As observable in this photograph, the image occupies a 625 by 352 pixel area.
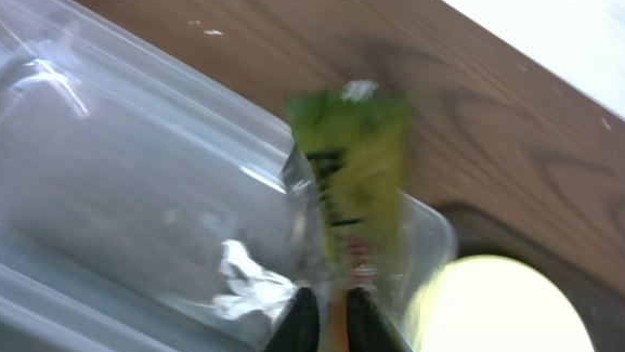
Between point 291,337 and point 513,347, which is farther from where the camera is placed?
point 513,347

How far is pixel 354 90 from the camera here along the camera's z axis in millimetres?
313

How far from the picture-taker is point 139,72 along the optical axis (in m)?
0.28

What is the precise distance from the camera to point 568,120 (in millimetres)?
350

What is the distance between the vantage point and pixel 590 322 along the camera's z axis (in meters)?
0.30

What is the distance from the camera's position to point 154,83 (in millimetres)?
285

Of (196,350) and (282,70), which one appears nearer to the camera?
(196,350)

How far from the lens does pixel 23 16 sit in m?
0.28

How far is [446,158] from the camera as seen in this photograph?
0.32m

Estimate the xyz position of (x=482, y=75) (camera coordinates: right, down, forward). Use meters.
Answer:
(0.170, -0.100, 0.343)

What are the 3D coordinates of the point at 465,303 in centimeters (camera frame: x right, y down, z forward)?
(12.6, 10.6, 28.2)

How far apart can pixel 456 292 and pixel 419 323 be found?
0.134 ft

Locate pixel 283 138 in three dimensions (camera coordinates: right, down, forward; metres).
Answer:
(-0.024, -0.031, 0.291)

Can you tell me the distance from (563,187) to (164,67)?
38.0 centimetres

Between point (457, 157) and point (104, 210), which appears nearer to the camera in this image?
point (104, 210)

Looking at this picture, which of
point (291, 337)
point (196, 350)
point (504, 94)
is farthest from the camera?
point (504, 94)

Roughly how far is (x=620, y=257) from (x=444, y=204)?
19.2 cm

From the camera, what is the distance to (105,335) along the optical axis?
236mm

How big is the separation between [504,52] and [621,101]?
13.1cm

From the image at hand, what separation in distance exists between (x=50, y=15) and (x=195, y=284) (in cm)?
23.8

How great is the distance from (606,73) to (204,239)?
40.0 cm

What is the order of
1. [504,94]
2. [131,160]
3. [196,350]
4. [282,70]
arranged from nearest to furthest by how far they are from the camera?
[196,350], [131,160], [282,70], [504,94]

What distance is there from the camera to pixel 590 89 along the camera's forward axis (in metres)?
0.35
